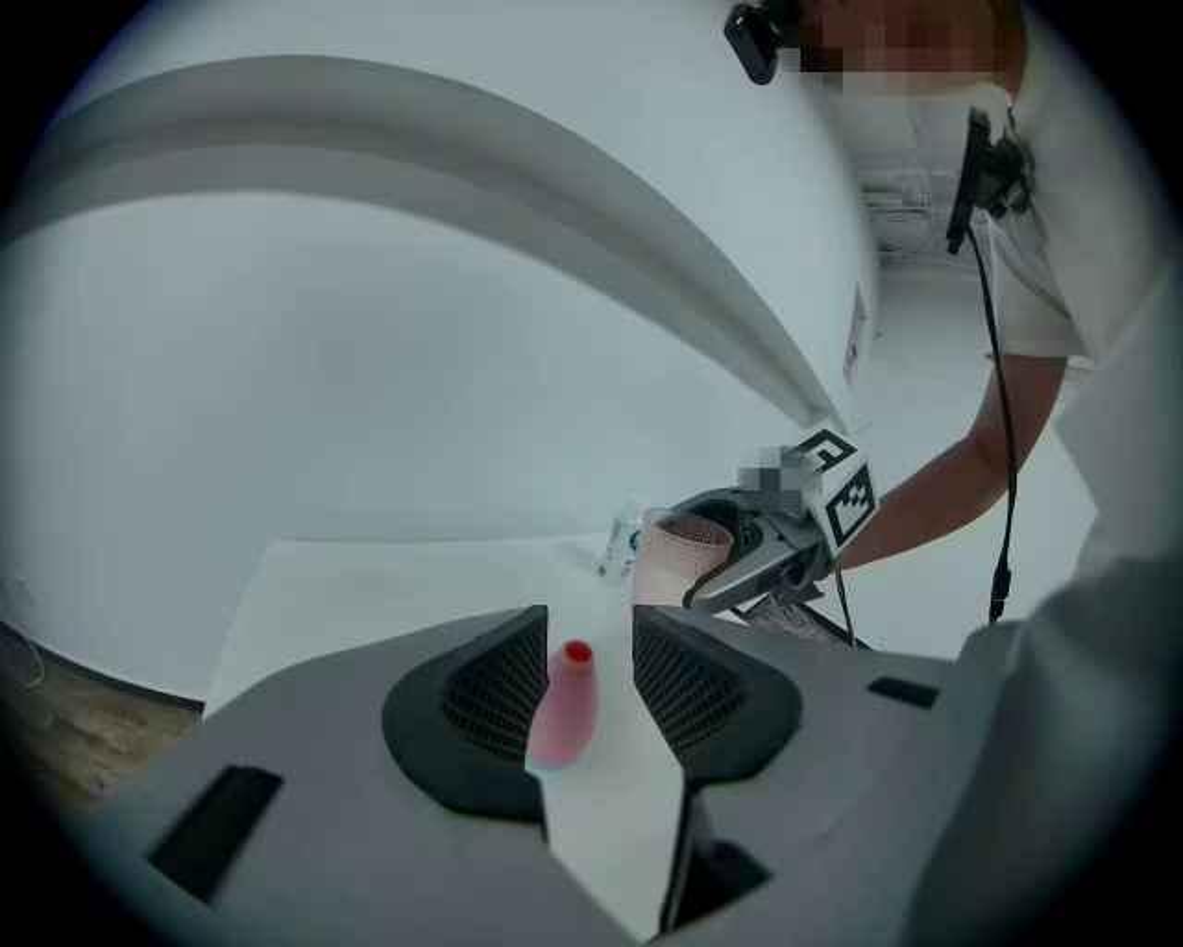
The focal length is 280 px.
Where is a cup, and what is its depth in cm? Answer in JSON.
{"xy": [682, 555], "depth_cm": 19.8}
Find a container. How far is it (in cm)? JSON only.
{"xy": [564, 709], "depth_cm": 18.6}
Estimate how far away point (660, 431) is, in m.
0.78
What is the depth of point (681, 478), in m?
0.90
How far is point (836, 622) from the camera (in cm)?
157.0
